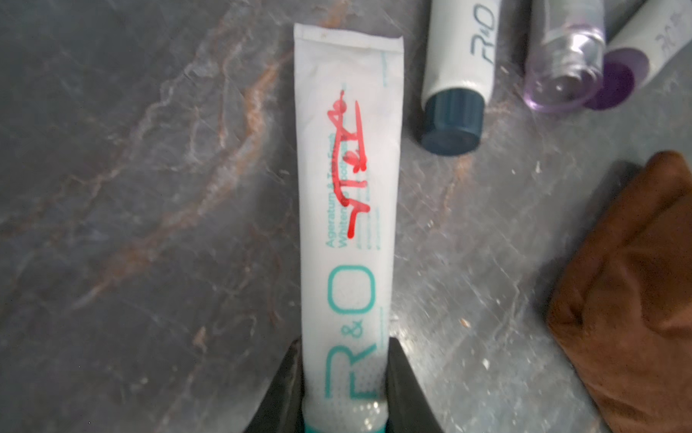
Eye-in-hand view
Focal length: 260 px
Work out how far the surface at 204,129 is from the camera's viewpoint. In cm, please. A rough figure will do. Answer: 11
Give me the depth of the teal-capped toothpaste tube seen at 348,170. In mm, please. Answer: 92
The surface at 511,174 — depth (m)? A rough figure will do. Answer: 0.16
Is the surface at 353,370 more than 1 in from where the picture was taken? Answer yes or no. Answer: yes
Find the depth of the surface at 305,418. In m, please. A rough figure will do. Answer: 0.08
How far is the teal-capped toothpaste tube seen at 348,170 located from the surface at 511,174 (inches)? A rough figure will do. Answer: 5
